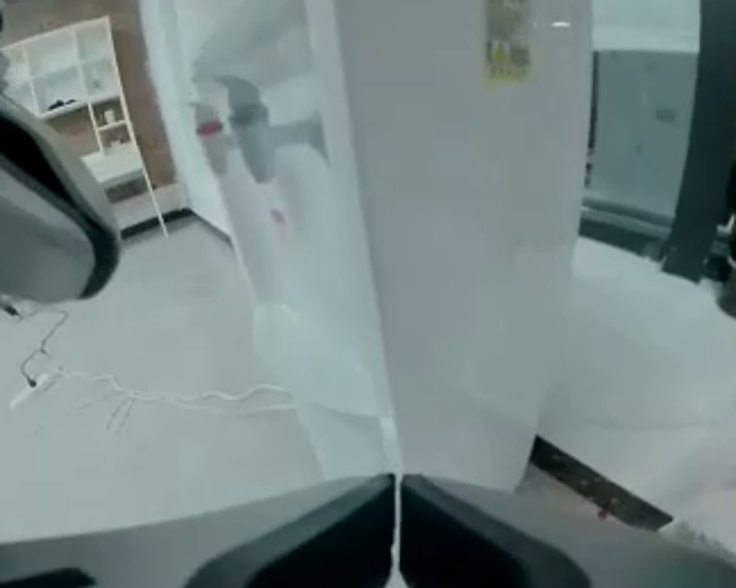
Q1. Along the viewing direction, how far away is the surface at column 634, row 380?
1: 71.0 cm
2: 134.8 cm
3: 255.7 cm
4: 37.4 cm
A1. 4: 37.4 cm

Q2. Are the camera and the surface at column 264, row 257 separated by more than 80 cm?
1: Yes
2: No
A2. 2: No

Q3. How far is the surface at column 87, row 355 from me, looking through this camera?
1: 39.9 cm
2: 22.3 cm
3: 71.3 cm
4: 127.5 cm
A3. 4: 127.5 cm

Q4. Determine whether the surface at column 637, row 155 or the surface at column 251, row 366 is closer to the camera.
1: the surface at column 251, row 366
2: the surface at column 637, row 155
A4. 2: the surface at column 637, row 155

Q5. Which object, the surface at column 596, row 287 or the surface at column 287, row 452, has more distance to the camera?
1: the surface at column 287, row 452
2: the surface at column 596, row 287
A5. 1: the surface at column 287, row 452

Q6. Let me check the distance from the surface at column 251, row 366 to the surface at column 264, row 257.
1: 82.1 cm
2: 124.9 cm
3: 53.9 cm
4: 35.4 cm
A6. 1: 82.1 cm

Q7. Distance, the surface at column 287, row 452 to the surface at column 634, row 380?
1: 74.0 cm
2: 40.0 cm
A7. 1: 74.0 cm

